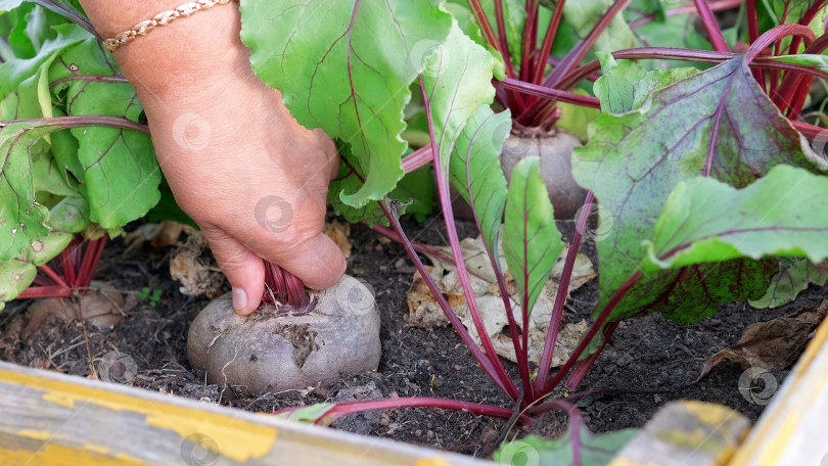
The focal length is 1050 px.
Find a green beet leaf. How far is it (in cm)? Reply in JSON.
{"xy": [673, 159], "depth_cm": 45.8}
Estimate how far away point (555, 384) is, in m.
0.490
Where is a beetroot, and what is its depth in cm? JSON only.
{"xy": [287, 340], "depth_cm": 55.0}
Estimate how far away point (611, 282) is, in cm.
45.1
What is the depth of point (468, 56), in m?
0.502
